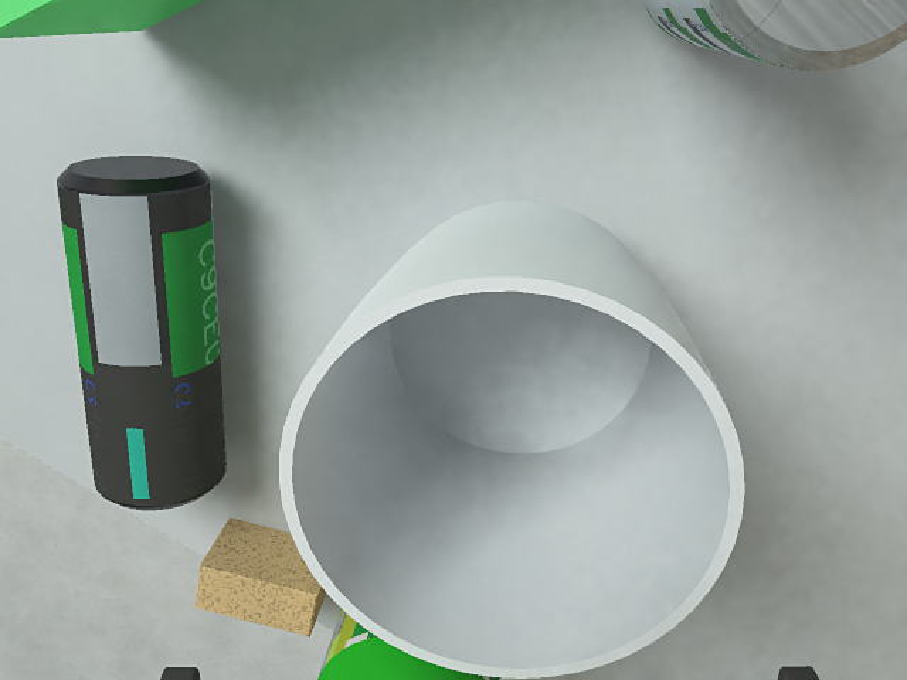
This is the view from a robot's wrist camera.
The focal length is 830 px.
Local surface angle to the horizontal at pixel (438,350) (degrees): 0°
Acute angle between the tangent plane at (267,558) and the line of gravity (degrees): 0°
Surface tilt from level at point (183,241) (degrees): 59°
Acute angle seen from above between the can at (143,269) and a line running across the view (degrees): 87°
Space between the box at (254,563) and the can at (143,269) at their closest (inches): 1.3 inches
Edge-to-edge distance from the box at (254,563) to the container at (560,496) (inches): 3.0 inches
